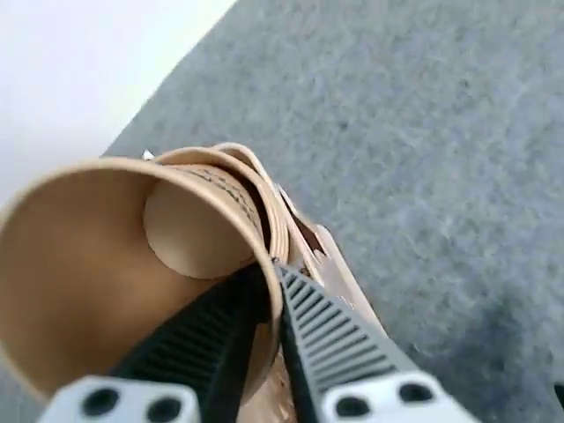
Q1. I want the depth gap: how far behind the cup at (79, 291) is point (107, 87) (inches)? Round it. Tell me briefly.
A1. Something like 9 in.

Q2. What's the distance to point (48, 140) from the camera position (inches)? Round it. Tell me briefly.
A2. It's 15 in away.

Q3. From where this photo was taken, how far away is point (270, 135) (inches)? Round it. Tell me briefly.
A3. About 13 in from the camera.

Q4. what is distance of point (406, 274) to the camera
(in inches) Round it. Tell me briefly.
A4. 11 in from the camera.

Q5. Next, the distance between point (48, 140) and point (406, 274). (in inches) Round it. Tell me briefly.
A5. Straight line: 13 in.

